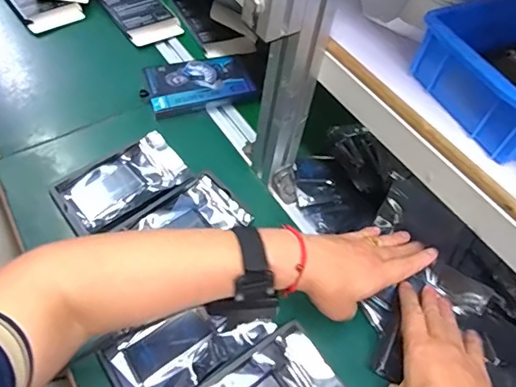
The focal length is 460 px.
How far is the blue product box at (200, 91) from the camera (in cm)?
70.8
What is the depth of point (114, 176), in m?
0.587
